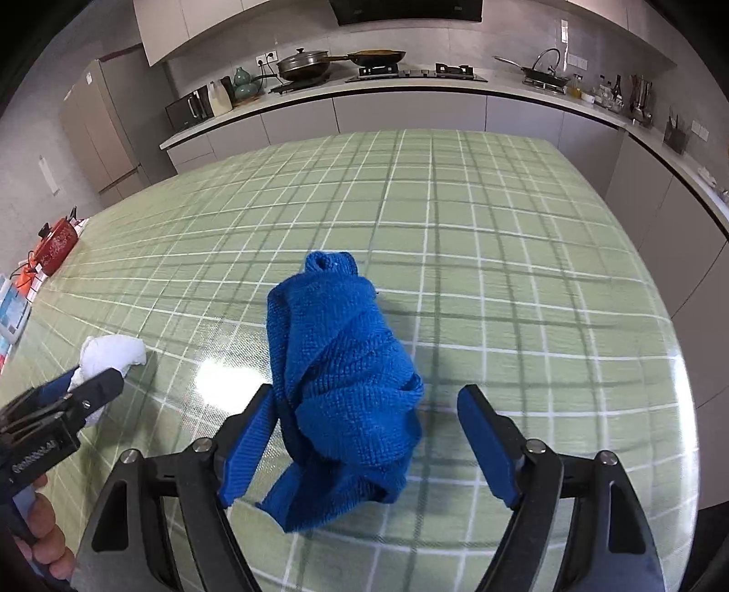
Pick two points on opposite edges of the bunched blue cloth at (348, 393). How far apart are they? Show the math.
Real size ≈ 5.5 cm
Opposite edges: (273, 390), (421, 396)
Size in the image = sqrt((421 - 273)^2 + (396 - 390)^2) = 148 px
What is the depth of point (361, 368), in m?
0.093
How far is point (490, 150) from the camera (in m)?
0.267
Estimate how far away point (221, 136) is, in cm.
128.7
